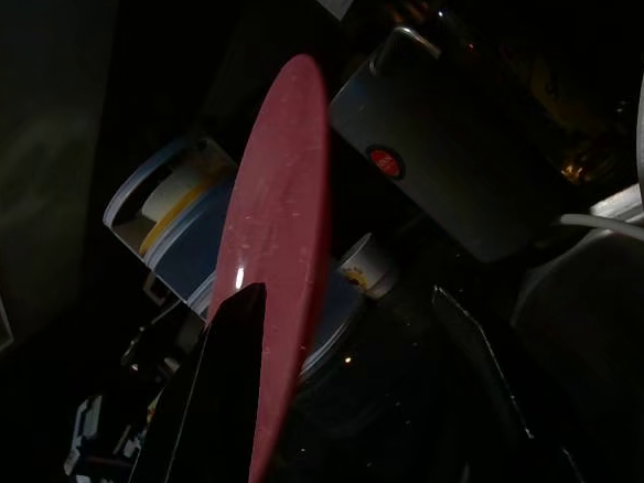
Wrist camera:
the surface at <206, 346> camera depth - 81 mm.
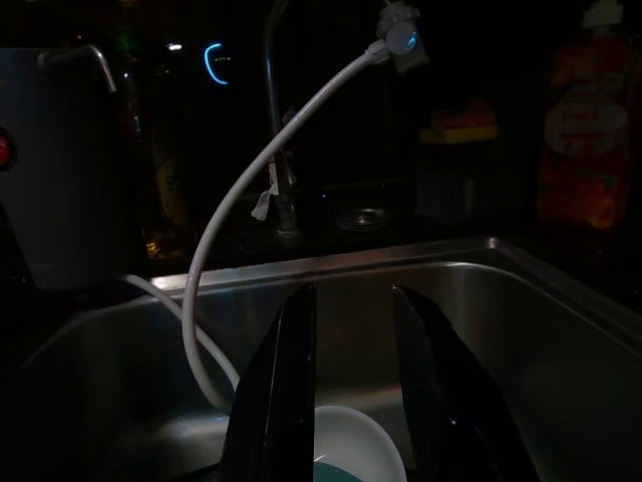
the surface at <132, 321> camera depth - 462 mm.
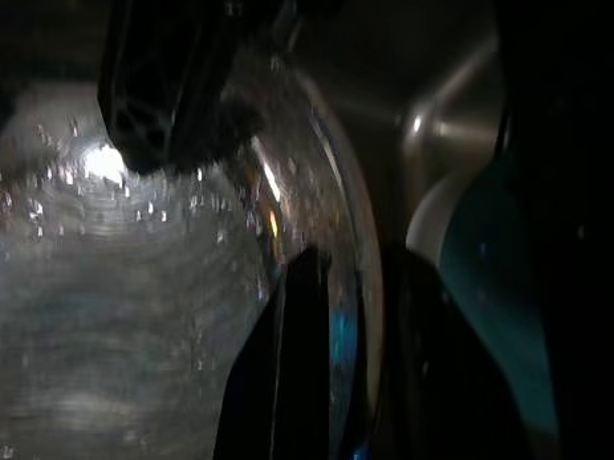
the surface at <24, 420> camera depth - 130 mm.
